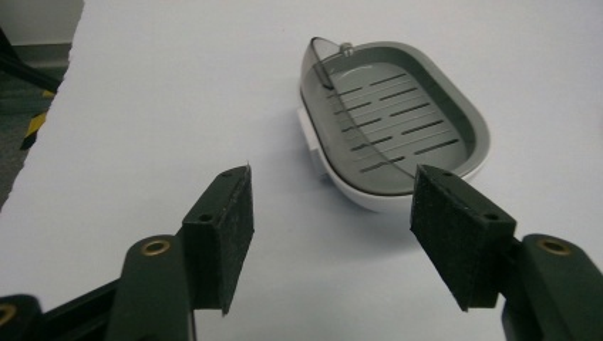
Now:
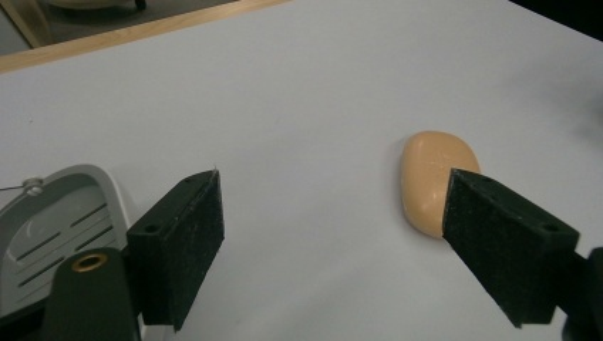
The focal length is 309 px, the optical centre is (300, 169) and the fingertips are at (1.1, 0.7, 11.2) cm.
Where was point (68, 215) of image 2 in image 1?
[368, 77]
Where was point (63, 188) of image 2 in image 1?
[364, 58]
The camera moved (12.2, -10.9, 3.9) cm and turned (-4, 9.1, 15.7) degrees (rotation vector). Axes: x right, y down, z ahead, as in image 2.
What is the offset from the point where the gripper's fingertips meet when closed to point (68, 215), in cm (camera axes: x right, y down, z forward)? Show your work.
In image 1: (368, 77)
Lens distortion: small
Corrected for the turn = (368, 77) rotated by (4, -9.1, -15.7) degrees = (289, 46)
Disparity in x = 289 - 68 = 221 px
Pixels from centre = 289 - 300 = -11 px
Depth = (focal length * move right - pixels from centre * move ahead) / disparity = (309 * 12.2 - (-11) * 3.9) / 221 = (3769.8 - (-42.9)) / 221 = 3812.7 / 221 = 17.3 cm
Right of the camera = (x - centre x) * depth / focal length = (68 - 300) * 17.3 / 309 = -13.0 cm
Down from the camera = (y - centre y) * depth / focal length = (215 - 169) * 17.3 / 309 = 2.6 cm
Offset = (right, down, depth) - fingertips = (-13.0, 2.6, 17.3) - (1.1, 0.7, 11.2) = (-14.1, 1.9, 6.1) cm
Between the fingers? no
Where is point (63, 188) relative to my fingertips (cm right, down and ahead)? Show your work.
In image 1: (364, 58)
Lens distortion: small
Corrected for the turn = (364, 58) rotated by (4, -9.1, -15.7) degrees = (280, 28)
Disparity in x = 280 - 63 = 217 px
Pixels from centre = 280 - 300 = -20 px
Depth = (focal length * move right - pixels from centre * move ahead) / disparity = (309 * 12.2 - (-20) * 3.9) / 217 = (3769.8 - (-78)) / 217 = 3847.8 / 217 = 17.7 cm
Right of the camera = (x - centre x) * depth / focal length = (63 - 300) * 17.7 / 309 = -13.6 cm
Down from the camera = (y - centre y) * depth / focal length = (188 - 169) * 17.7 / 309 = 1.1 cm
Offset = (right, down, depth) - fingertips = (-13.6, 1.1, 17.7) - (1.1, 0.7, 11.2) = (-14.7, 0.4, 6.5) cm
Between the fingers? no
